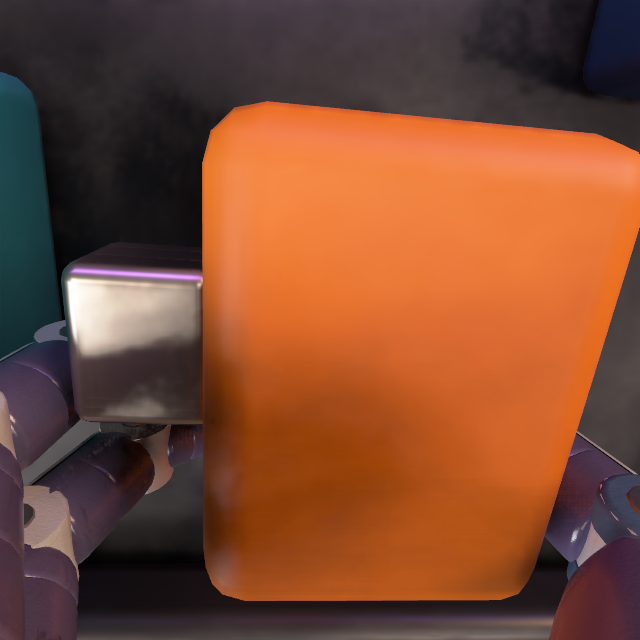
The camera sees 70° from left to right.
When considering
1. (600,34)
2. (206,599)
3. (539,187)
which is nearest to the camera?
(539,187)

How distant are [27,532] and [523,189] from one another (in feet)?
0.302

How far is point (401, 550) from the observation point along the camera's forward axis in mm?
72

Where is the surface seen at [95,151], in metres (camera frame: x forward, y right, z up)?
(0.141, -0.070, 0.053)

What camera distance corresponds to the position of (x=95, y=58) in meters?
0.133

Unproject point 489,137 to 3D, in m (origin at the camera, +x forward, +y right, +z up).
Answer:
(0.055, 0.021, 0.022)

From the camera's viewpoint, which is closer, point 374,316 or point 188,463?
point 374,316

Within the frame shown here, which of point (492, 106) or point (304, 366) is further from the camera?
point (492, 106)

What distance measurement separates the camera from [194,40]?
0.133 metres

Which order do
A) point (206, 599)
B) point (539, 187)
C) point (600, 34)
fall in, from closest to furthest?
point (539, 187) < point (600, 34) < point (206, 599)

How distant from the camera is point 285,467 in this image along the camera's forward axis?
0.065 metres

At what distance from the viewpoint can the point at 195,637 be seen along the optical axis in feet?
0.546

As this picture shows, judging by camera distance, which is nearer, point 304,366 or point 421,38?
point 304,366

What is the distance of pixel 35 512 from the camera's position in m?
0.080

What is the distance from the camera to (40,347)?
0.088 metres

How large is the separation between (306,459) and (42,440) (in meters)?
0.047

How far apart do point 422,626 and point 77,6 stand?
9.43 inches

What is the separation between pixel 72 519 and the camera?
8.3 centimetres

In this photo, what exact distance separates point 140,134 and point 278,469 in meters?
0.120

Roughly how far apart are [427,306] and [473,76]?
0.116m

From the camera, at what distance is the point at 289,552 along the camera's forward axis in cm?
7.1

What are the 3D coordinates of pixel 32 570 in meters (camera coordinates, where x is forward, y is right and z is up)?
(0.070, -0.044, -0.039)
